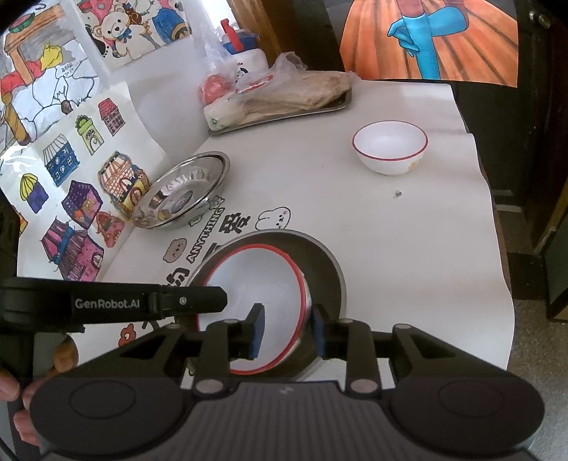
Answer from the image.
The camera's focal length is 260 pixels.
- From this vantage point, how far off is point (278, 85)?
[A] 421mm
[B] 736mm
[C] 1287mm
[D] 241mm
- [A]
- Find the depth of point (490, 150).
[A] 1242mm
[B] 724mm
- [B]
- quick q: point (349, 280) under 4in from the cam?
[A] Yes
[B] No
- [B]
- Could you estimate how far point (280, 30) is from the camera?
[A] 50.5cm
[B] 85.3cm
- [A]
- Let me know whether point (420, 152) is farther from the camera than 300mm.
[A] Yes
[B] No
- [B]
